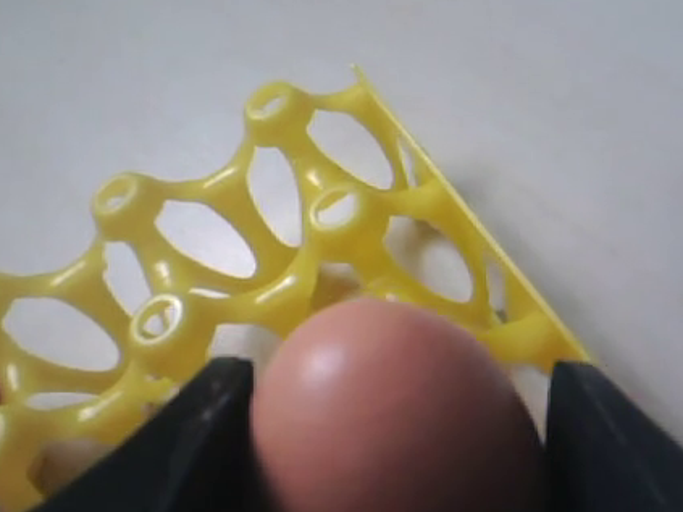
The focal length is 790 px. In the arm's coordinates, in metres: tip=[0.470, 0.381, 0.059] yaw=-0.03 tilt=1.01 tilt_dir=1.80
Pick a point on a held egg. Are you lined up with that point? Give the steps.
Held egg: pixel (388, 456)
Spot straight below the gripper: (406, 415)
Gap right in the picture ≈ 0.006 m, after correcting for the viewing angle (in raw pixels, the point is left of the landing spot)
Gap up in the picture ≈ -0.012 m
Picture right, in the arm's axes = (cos(yaw), sin(yaw)) = (cos(-0.03), sin(-0.03)) = (1.000, -0.030)
Picture up, in the arm's axes = (-sin(yaw), cos(yaw)) = (0.030, 1.000)
Move = gap right · picture right + gap up · picture up = 0.006 · (1.000, -0.030) + (-0.012) · (0.030, 1.000) = (0.006, -0.012) m
Goal = tip + move = (0.470, 0.381) + (0.006, -0.012) = (0.476, 0.369) m
Length of the move = √(0.006² + (-0.012)²) = 0.013 m
Lined up (within 0.02 m)? 0.013 < 0.02, so yes
